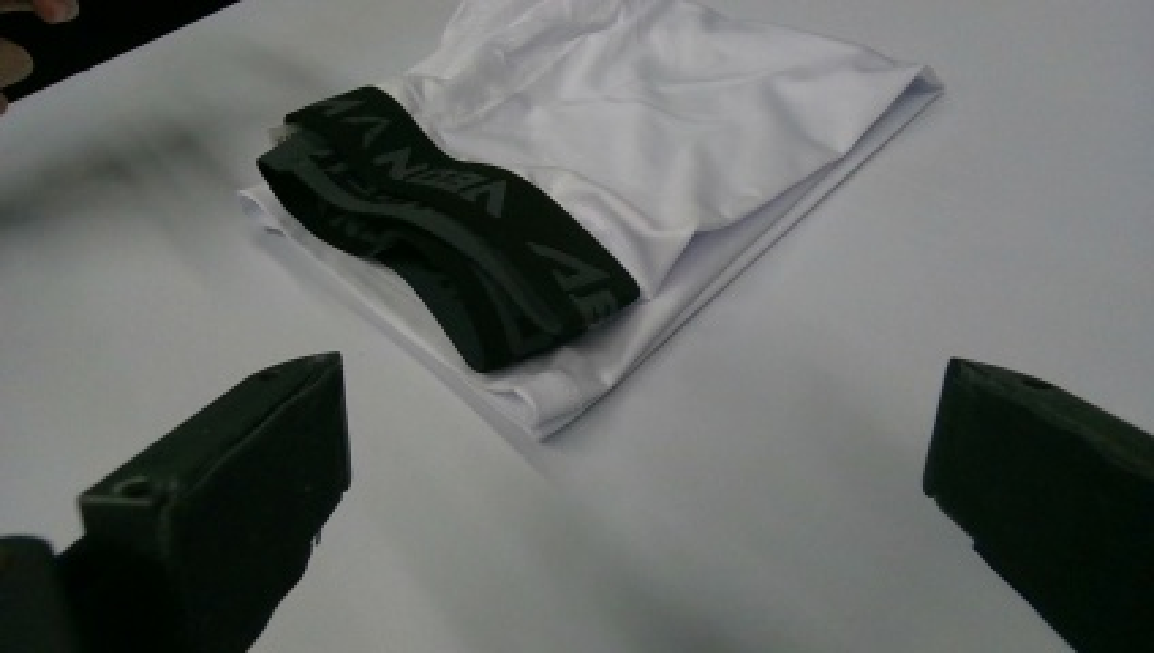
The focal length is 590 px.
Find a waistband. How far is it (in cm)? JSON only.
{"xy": [450, 227], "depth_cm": 17.9}
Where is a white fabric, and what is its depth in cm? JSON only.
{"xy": [681, 110], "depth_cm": 25.3}
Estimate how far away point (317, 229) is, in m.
0.218
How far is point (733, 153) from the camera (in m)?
0.228
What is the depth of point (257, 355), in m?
0.211
